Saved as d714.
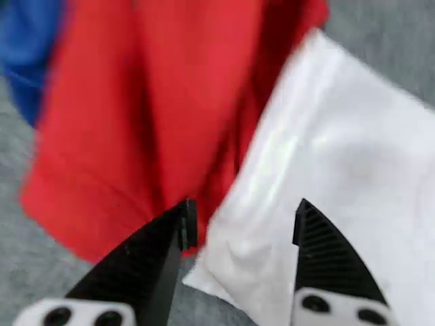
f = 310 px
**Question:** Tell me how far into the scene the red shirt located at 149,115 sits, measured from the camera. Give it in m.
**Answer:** 0.155 meters

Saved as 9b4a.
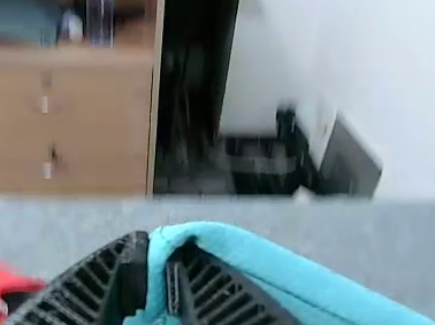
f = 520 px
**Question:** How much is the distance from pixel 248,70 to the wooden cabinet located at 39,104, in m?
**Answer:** 0.812 meters

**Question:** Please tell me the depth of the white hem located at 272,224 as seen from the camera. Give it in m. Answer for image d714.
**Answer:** 0.168 meters

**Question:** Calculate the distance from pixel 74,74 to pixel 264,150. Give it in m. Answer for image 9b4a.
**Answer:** 0.867 meters

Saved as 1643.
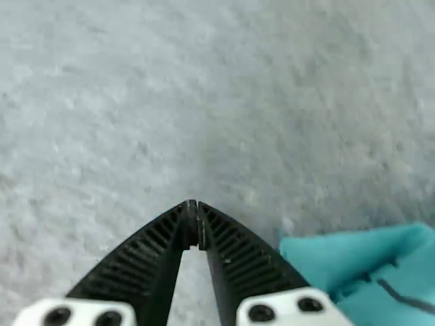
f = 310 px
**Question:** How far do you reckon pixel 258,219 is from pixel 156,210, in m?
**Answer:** 0.049 meters

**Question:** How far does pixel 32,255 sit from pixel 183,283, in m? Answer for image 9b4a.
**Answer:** 0.551 meters

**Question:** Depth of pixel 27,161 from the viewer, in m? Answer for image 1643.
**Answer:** 0.149 meters

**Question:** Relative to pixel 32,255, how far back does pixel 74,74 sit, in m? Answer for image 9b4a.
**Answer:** 0.665 meters

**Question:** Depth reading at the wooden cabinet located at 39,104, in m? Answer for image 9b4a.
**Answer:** 1.297 meters

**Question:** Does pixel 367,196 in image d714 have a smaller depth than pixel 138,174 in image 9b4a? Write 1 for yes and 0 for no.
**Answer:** 1

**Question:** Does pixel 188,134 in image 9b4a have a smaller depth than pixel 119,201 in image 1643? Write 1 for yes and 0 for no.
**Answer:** 0

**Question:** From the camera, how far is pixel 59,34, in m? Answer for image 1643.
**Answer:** 0.148 meters

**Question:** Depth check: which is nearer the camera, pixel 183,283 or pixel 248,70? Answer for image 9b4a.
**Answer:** pixel 183,283

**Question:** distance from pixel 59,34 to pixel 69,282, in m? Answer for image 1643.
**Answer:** 0.119 meters

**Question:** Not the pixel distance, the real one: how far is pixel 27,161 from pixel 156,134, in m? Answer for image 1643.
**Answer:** 0.063 meters

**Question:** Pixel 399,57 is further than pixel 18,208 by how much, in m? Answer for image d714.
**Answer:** 0.035 meters

